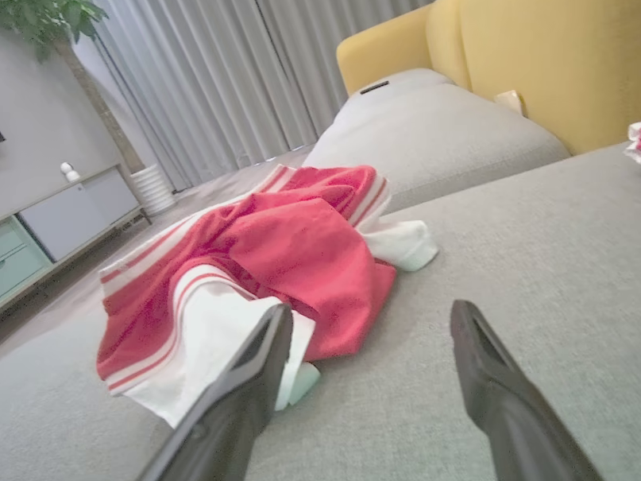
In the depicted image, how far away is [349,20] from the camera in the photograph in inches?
138.05

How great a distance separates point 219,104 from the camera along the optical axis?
156.46 inches

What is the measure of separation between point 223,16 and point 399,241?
12.949 feet

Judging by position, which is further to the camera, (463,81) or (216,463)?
(463,81)

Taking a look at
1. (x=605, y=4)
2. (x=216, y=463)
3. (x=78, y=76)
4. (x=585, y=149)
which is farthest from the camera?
(x=78, y=76)

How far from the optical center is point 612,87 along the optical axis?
512 millimetres

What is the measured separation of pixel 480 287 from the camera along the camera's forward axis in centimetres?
25.5

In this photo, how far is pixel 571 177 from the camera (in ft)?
1.19

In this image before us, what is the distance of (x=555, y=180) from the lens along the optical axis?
1.213 feet

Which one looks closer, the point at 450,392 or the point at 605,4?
the point at 450,392

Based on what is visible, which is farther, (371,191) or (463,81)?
(463,81)

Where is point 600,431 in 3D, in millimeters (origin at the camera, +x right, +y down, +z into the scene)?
(120, 82, 147)

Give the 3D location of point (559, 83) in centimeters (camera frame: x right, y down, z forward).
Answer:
(40.3, -26.7, 64.4)

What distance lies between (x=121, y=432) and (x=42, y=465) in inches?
2.69

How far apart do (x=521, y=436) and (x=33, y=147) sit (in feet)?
11.87

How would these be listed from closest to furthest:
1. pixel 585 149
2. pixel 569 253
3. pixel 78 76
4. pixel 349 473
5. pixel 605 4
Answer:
pixel 349 473
pixel 569 253
pixel 605 4
pixel 585 149
pixel 78 76

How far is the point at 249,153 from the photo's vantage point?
4.13 m

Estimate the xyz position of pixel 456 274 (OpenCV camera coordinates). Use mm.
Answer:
(100, 25, 279)

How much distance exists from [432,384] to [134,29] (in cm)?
444.2

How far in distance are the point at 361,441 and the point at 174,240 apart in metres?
0.18

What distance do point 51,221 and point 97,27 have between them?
230.7cm

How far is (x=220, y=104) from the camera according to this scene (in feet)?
13.03

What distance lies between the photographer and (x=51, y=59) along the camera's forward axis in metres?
3.38
